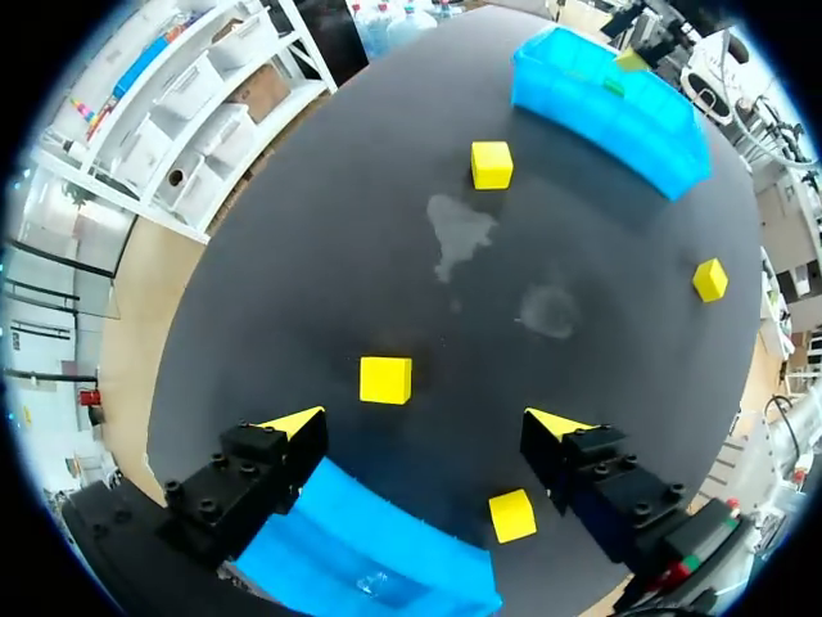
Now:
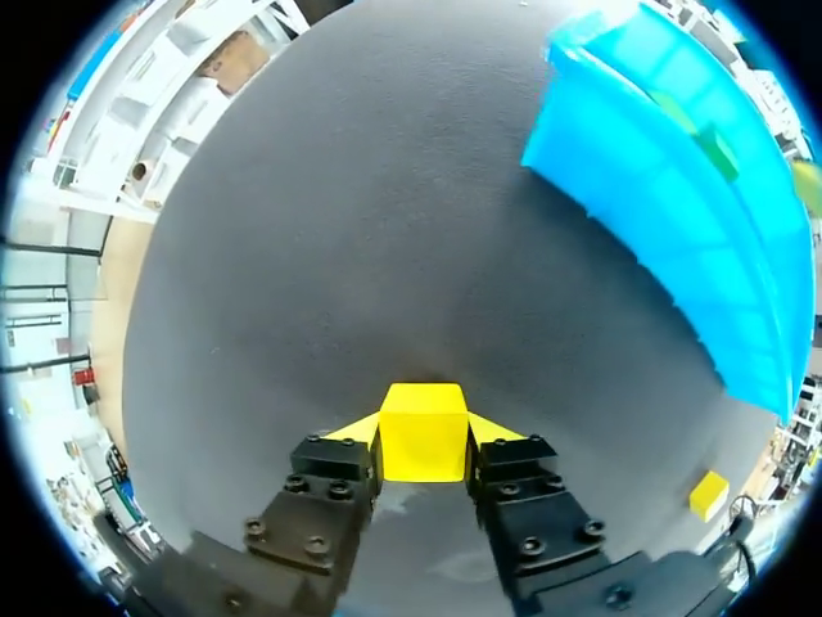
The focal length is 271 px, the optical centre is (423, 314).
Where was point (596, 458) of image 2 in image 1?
[592, 208]
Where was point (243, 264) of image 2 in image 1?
[382, 134]
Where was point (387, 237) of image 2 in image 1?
[461, 121]
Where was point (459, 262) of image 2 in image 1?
[493, 127]
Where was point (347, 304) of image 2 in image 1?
[447, 140]
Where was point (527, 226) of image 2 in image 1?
[518, 118]
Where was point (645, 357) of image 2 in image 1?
[594, 164]
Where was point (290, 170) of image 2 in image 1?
[406, 102]
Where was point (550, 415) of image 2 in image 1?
[553, 179]
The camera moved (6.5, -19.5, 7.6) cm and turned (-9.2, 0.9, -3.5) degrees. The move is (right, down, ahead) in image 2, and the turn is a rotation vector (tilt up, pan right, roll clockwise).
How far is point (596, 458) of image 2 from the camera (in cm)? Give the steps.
In image 1: (592, 208)
Lens distortion: too large to triangulate
Estimated depth ≈ 10.8 cm
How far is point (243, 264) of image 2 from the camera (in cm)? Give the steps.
In image 1: (382, 134)
Lens distortion: too large to triangulate
Estimated depth ≈ 12.3 cm
